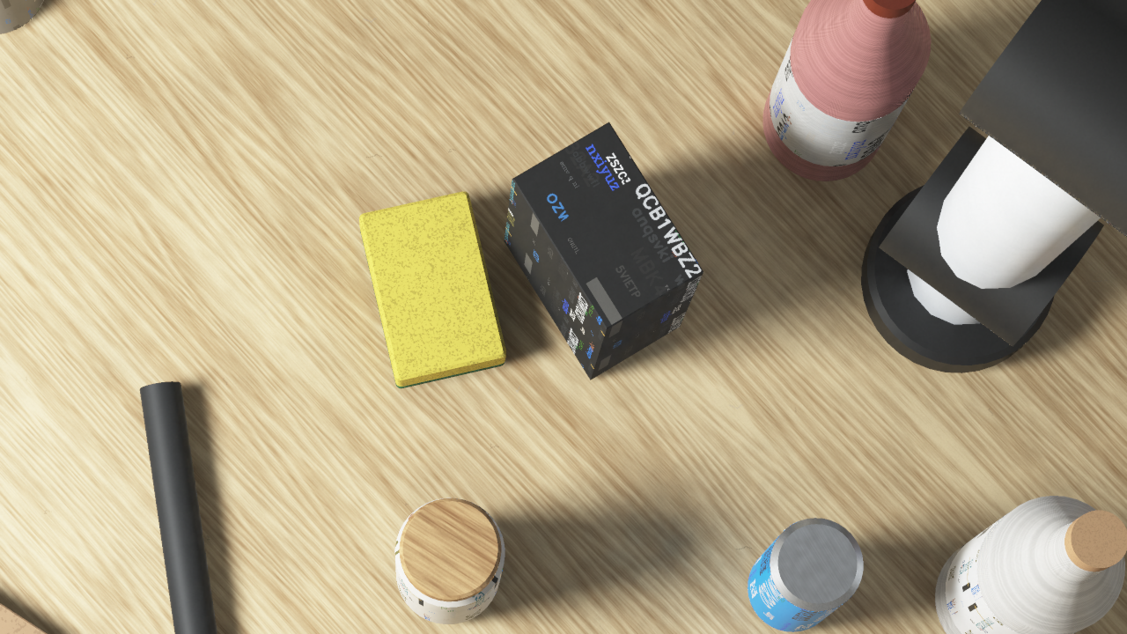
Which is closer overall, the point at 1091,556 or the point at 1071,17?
the point at 1071,17

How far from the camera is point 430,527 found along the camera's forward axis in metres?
1.839

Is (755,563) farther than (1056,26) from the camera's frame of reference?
Yes

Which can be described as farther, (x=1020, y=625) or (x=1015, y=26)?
(x=1015, y=26)

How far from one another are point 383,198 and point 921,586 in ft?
1.326

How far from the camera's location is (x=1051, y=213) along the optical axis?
1503 mm

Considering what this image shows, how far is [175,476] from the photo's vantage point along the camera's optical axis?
1.941 meters

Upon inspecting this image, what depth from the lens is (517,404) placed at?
1.984 meters

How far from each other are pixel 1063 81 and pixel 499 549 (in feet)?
2.000

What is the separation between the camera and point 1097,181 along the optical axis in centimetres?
134.0

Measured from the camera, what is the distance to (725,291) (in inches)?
78.88

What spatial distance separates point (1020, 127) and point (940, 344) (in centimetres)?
63.2

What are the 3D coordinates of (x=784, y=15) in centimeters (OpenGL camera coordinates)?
(13.8, 18.8, -203.8)

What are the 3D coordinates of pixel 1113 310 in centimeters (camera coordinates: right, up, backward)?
(33.9, 0.4, -201.2)

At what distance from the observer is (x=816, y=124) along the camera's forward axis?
190.0 centimetres

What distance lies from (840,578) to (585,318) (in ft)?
0.682

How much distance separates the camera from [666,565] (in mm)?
1970
